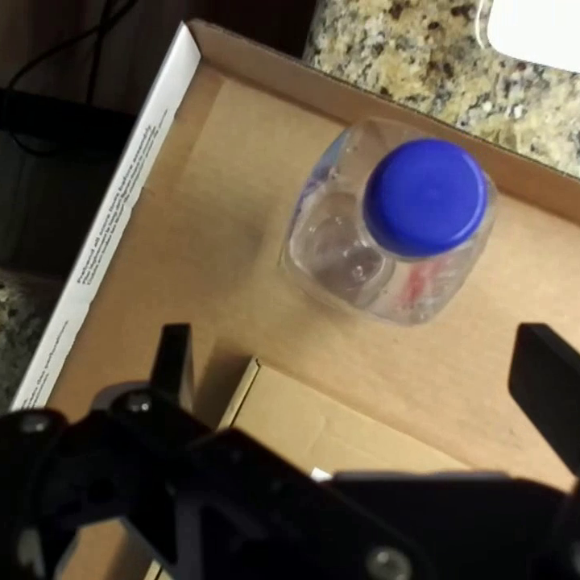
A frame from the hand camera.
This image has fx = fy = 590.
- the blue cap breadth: 30 millimeters
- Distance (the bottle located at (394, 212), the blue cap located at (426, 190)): 10 millimeters
